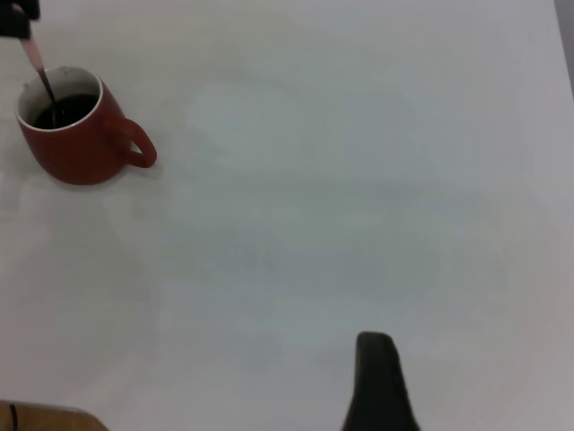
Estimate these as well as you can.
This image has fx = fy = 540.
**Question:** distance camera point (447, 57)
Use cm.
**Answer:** 64.5 cm

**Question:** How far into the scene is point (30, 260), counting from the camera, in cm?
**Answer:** 51.9 cm

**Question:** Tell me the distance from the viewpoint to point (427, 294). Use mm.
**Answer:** 505 mm

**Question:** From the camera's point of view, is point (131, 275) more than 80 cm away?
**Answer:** No

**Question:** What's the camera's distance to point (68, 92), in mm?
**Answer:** 534 mm

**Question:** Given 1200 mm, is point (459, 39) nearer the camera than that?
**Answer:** Yes

